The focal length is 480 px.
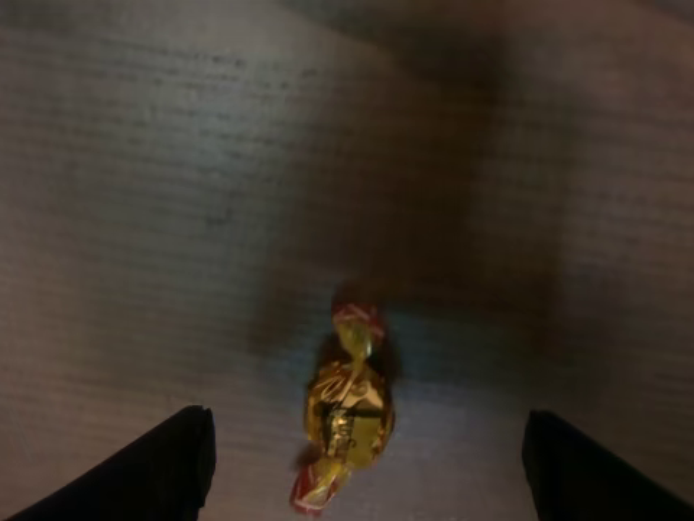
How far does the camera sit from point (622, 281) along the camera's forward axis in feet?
0.338

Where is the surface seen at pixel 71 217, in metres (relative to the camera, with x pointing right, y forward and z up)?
(-0.063, 0.112, 0.010)

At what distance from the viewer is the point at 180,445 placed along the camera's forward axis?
8.0cm

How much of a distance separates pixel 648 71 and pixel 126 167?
0.110 m

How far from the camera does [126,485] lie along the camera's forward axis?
0.066 m

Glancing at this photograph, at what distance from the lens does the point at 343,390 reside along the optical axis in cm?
10.6

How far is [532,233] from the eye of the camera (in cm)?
10.2

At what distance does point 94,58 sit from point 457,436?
0.120 metres

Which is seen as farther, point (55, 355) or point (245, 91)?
point (55, 355)

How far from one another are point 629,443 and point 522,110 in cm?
8.9

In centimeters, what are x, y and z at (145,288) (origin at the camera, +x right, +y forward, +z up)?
(-4.8, 11.6, -0.7)

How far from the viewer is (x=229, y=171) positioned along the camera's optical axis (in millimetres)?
105

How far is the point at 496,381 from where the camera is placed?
11.4 cm

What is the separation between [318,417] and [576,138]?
82 millimetres

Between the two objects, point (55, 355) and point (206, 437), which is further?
point (55, 355)

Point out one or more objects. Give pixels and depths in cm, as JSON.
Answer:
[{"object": "gold candy", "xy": [346, 405], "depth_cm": 10.5}]

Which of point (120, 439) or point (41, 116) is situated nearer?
point (41, 116)

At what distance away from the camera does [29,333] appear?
12.3 centimetres
